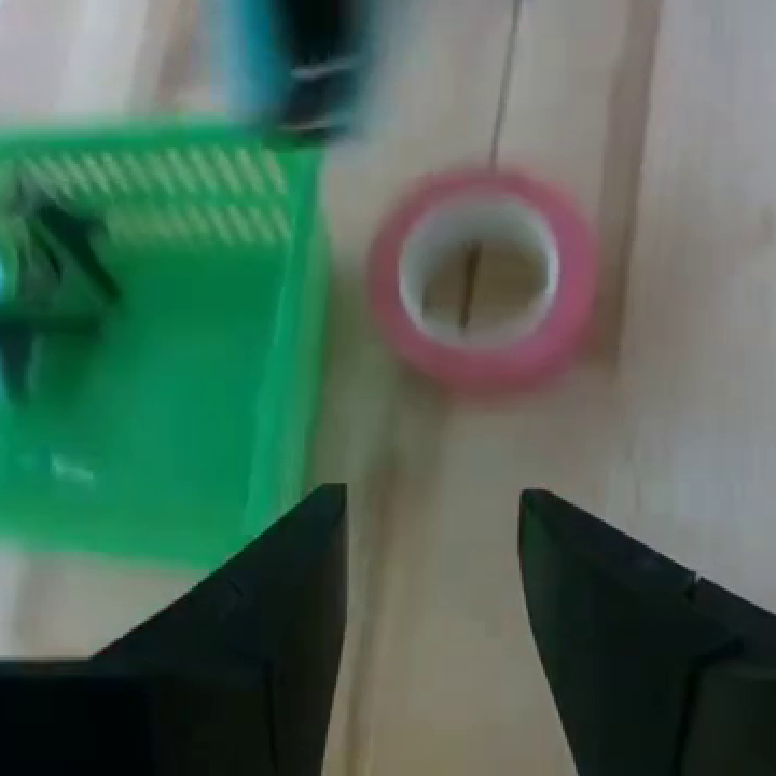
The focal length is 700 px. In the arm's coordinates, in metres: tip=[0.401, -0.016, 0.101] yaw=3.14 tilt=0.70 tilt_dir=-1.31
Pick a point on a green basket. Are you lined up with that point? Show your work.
Green basket: at (192, 432)
Where the gripper would land if it went straight down: (479, 563)
Error right in the picture: about -0.088 m
Error up in the picture: about 0.043 m
Picture right, in the arm's axes = (cos(yaw), sin(yaw)) = (cos(3.14), sin(3.14)) = (-1.000, 0.002)
Picture up, in the arm's axes = (-sin(yaw), cos(yaw)) = (-0.002, -1.000)
Move = error right * picture right + error up * picture up = -0.088 * (-1.000, 0.002) + 0.043 * (-0.002, -1.000) = (0.088, -0.043) m
Target = tip + move = (0.401, -0.016) + (0.088, -0.043) = (0.489, -0.059) m
Length of the move = sqrt(0.088^2 + (-0.043)^2) = 0.098 m
Lined up (within 0.02 m)? 0.098 >= 0.02, so no
